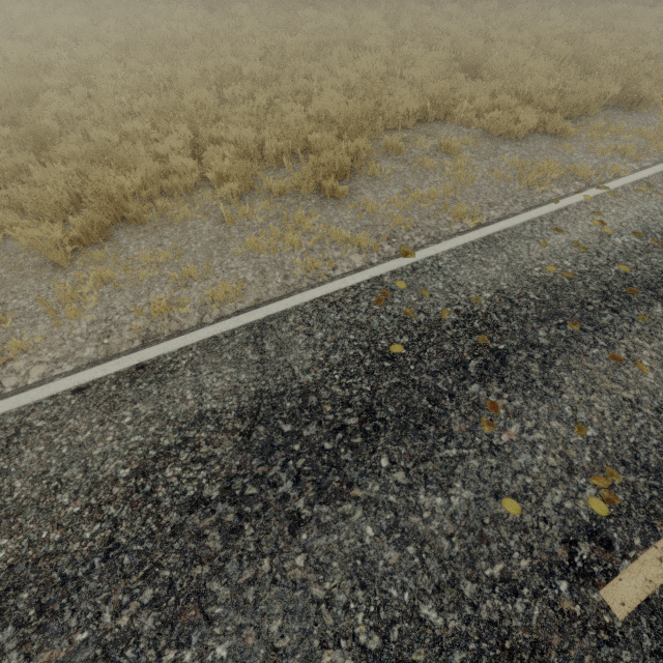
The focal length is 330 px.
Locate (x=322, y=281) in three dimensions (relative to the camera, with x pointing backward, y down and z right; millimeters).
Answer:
(-4379, -664, -116)

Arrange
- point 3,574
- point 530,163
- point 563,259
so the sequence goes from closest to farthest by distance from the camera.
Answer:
point 3,574
point 563,259
point 530,163

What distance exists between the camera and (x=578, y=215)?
5.09 m

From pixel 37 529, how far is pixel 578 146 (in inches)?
393

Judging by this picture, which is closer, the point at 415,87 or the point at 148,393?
the point at 148,393

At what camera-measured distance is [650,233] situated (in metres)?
4.78

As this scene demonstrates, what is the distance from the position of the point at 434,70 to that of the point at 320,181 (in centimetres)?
568

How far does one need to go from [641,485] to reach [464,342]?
182cm

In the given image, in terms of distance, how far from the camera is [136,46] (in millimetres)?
9797

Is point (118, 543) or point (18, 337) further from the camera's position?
point (18, 337)

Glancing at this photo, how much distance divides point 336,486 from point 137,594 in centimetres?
155

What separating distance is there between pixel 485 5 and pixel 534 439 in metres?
16.1

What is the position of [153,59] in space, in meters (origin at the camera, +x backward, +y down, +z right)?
(-8.99, -7.38, -4.82)

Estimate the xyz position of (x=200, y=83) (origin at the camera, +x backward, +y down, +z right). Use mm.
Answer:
(-8156, -6104, -3224)

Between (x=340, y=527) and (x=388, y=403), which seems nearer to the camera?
(x=340, y=527)

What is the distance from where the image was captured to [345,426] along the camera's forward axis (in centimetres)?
304

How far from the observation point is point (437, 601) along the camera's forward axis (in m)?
2.29

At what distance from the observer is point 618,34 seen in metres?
10.6

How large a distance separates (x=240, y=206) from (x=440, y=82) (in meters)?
5.92

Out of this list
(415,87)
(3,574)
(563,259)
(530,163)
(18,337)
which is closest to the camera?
(3,574)

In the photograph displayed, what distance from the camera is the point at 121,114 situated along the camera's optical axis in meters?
7.21

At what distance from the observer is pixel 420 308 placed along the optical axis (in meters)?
3.93

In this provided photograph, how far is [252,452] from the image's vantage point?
290cm
